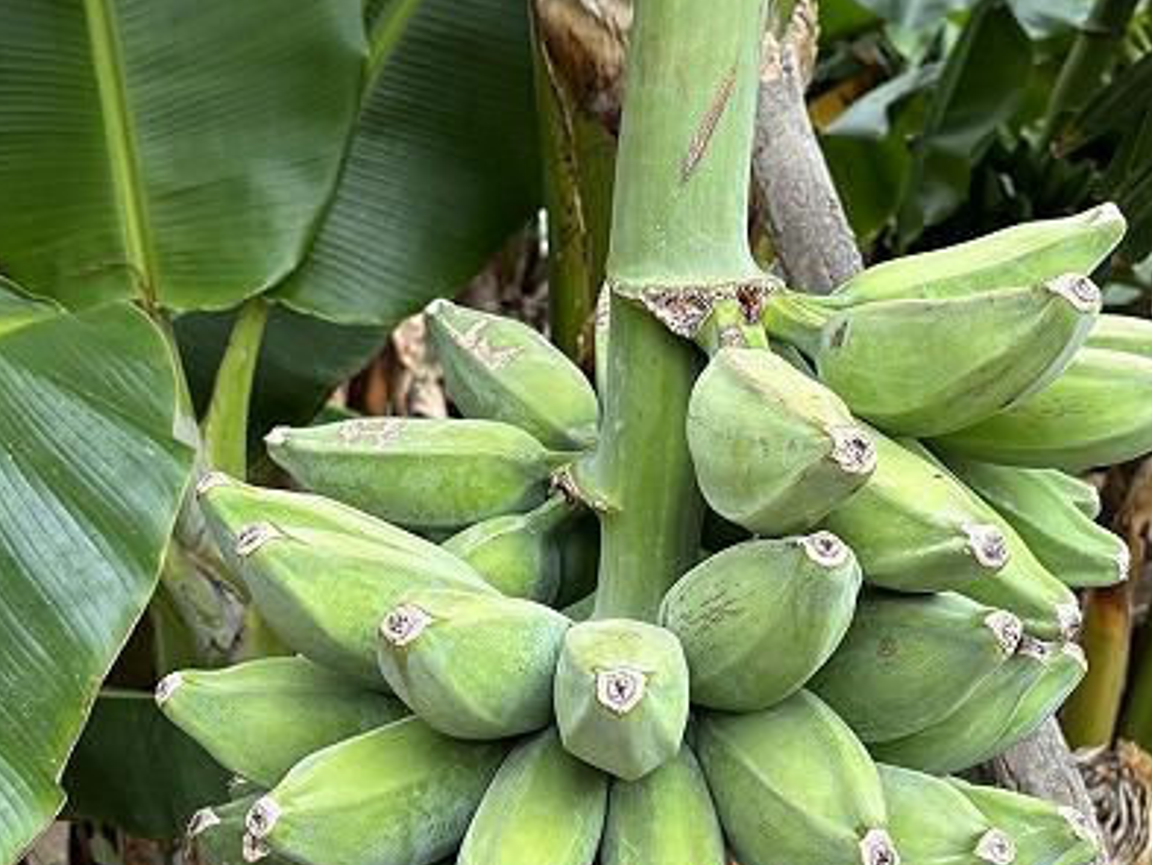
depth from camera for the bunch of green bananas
29.7 inches
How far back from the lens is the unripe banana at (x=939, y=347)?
29.4 inches
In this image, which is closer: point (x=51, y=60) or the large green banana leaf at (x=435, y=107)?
point (x=51, y=60)
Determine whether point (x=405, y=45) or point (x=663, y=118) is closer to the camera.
point (x=663, y=118)
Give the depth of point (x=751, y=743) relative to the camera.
29.6 inches
